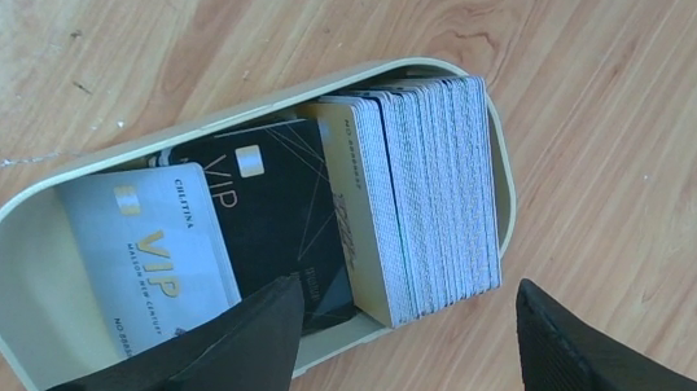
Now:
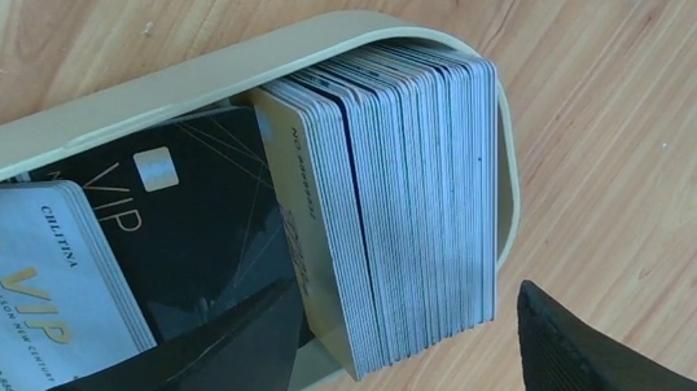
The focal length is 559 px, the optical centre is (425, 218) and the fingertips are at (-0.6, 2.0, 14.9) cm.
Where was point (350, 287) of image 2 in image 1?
[387, 244]
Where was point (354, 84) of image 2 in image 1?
[387, 91]
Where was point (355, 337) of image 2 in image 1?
[391, 289]
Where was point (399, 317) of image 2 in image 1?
[424, 274]
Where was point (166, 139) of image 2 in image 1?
[258, 139]
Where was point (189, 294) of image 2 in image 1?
[267, 260]
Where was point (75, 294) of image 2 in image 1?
[188, 253]
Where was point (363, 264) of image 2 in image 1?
[395, 224]
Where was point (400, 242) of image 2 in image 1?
[422, 207]
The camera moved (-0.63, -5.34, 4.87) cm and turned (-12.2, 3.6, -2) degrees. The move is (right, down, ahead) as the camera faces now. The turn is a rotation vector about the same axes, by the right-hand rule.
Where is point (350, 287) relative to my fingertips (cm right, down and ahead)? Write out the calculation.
Same point in image 1: (387, 244)
Lens distortion: small
Corrected for the turn = (387, 244) rotated by (12.2, -3.6, 2) degrees = (352, 122)
Shift in y = 122 - 287 = -165 px
Pixels from centre = 122 - 218 = -96 px
Depth = (focal length * move down - pixels from centre * move ahead) / shift = (559 * (-5.34) - (-96) * 4.87) / (-165) = (-2985.06 - (-467.52)) / (-165) = -2517.54 / (-165) = 15.3 cm
Right of the camera = (x - centre x) * depth / focal length = (350 - 425) * 15.3 / 559 = -2.1 cm
Down from the camera = (y - centre y) * depth / focal length = (287 - 218) * 15.3 / 559 = 1.9 cm
Offset = (right, down, depth) - fingertips = (-2.1, 1.9, 15.3) - (-0.6, 2.0, 14.9) = (-1.5, -0.1, 0.4) cm
Between the fingers? yes
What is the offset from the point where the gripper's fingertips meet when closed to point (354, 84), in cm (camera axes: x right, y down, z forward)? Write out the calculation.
Same point in image 1: (387, 91)
Lens distortion: small
Corrected for the turn = (387, 91) rotated by (12.2, -3.6, 2) degrees = (354, -46)
Shift in y = -46 - 84 = -130 px
Pixels from centre = -46 - 218 = -264 px
Depth = (focal length * move down - pixels from centre * move ahead) / shift = (559 * (-5.34) - (-264) * 4.87) / (-130) = (-2985.06 - (-1285.68)) / (-130) = -1699.38 / (-130) = 13.1 cm
Right of the camera = (x - centre x) * depth / focal length = (354 - 425) * 13.1 / 559 = -1.7 cm
Down from the camera = (y - centre y) * depth / focal length = (84 - 218) * 13.1 / 559 = -3.1 cm
Offset = (right, down, depth) - fingertips = (-1.7, -3.1, 13.1) - (-0.6, 2.0, 14.9) = (-1.1, -5.1, -1.8) cm
Between the fingers? no
